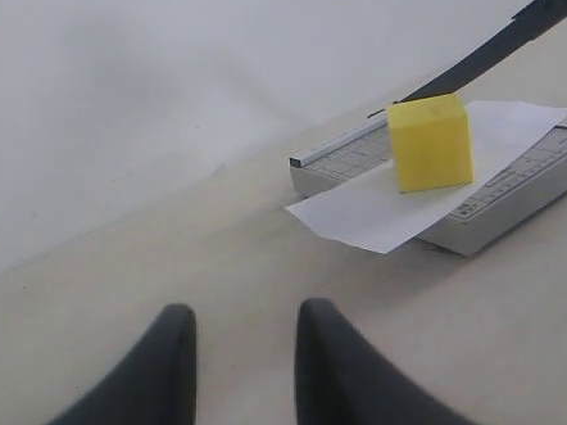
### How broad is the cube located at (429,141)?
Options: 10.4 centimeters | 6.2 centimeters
6.2 centimeters

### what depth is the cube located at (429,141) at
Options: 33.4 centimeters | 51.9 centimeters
51.9 centimeters

